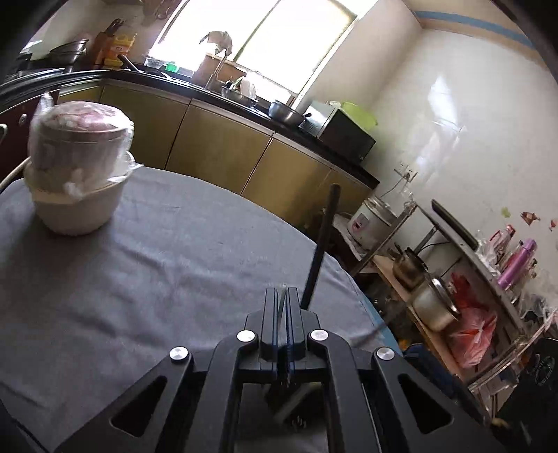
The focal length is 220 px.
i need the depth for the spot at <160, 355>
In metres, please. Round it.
about 0.17 metres

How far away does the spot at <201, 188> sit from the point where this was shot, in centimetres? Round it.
about 46 centimetres

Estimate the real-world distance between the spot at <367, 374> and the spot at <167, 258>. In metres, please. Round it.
about 0.28 metres

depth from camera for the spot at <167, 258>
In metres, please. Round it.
about 0.27 metres

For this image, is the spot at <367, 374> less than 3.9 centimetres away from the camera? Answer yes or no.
no

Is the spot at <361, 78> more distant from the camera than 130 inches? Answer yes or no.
no

